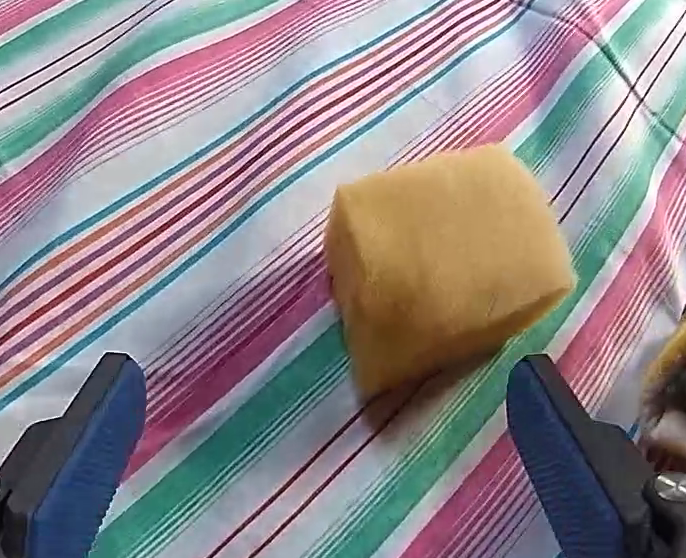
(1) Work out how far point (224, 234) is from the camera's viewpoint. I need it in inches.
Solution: ~7.9 inches.
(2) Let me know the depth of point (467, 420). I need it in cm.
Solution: ~18.8 centimeters.
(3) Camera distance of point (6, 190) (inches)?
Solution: ~7.5 inches.
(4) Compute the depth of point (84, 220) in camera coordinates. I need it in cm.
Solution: ~19.2 centimeters.
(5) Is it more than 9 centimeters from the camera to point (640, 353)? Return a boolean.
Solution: True
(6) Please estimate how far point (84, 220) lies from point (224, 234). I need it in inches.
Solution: ~1.9 inches.
